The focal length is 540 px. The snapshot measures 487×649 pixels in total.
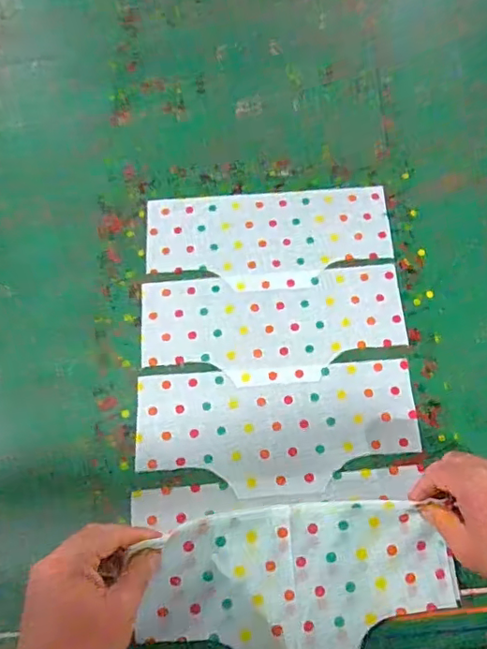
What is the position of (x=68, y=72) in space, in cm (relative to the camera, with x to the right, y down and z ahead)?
(-23.1, -33.4, 82.8)

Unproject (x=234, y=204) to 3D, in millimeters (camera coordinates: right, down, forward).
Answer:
(-7, -142, 692)

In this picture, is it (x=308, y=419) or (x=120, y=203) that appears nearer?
(x=308, y=419)

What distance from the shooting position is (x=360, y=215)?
26.61 inches

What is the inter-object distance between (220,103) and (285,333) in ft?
1.210

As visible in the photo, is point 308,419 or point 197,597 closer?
point 197,597

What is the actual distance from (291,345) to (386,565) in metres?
0.251

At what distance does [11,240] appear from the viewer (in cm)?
71.5

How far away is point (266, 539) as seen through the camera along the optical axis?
0.468 m

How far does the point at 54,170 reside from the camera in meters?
0.768

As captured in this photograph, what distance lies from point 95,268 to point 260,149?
27.3 cm

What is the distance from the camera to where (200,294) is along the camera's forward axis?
64.0 centimetres

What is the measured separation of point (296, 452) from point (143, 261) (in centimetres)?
29.6

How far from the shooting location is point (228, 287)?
639 mm

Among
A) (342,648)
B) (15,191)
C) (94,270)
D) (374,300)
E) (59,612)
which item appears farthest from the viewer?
(15,191)

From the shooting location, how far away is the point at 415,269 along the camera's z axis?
636 mm

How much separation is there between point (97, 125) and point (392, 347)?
1.636 ft

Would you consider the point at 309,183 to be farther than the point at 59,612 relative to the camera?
Yes

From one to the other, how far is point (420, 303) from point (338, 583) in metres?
0.322

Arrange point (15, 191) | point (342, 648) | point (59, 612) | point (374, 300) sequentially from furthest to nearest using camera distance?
1. point (15, 191)
2. point (374, 300)
3. point (342, 648)
4. point (59, 612)

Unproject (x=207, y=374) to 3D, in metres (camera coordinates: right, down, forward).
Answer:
(-0.037, 0.055, 0.588)

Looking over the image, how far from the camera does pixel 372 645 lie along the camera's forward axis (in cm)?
43.7

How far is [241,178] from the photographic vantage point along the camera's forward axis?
28.96 inches
